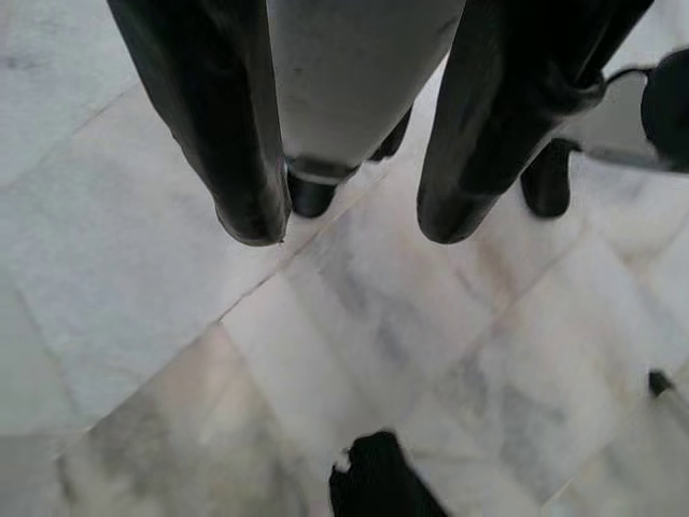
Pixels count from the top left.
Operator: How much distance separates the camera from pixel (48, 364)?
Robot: 56.8 cm, roughly.
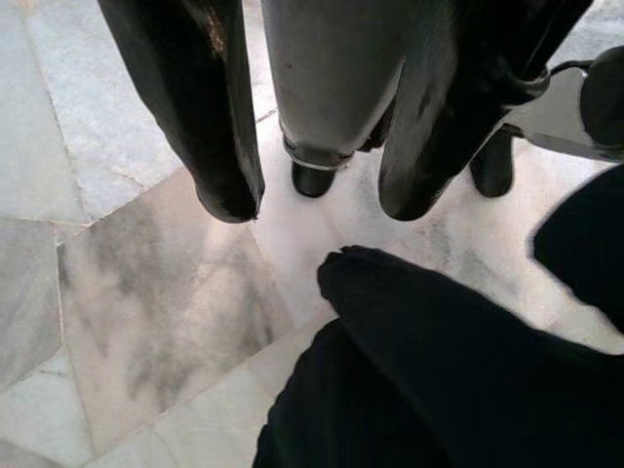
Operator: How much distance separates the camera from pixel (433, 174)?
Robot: 7.6 cm, roughly.
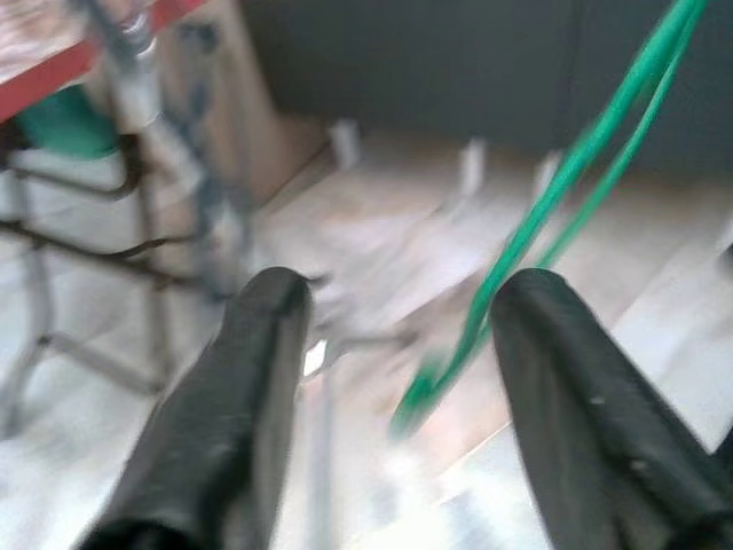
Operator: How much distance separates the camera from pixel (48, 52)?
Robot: 36.8 cm, roughly.
